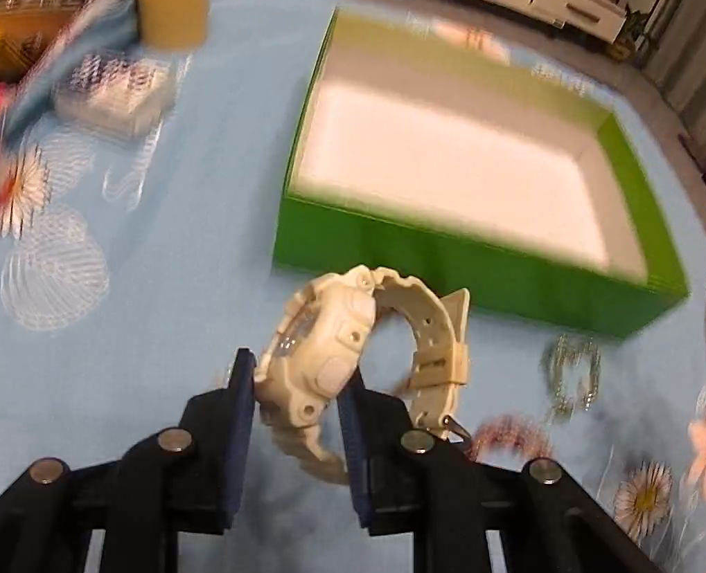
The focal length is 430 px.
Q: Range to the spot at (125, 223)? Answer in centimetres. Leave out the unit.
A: 23.3
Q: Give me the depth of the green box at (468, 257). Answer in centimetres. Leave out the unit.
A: 21.3
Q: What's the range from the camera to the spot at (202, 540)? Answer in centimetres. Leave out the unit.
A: 16.5
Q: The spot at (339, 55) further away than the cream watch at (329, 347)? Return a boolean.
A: True
